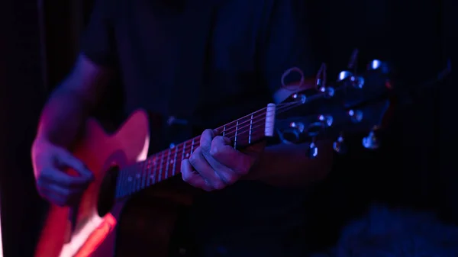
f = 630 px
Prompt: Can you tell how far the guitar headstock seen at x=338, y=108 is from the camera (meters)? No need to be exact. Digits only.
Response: 0.83

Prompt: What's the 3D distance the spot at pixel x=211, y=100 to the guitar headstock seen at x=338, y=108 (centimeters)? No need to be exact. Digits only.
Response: 38

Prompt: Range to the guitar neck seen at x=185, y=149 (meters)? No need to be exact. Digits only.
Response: 1.00

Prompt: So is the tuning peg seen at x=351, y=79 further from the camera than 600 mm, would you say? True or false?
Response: true

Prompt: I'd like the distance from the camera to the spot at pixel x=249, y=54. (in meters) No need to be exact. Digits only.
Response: 1.11

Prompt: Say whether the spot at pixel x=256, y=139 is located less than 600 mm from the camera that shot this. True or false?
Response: false

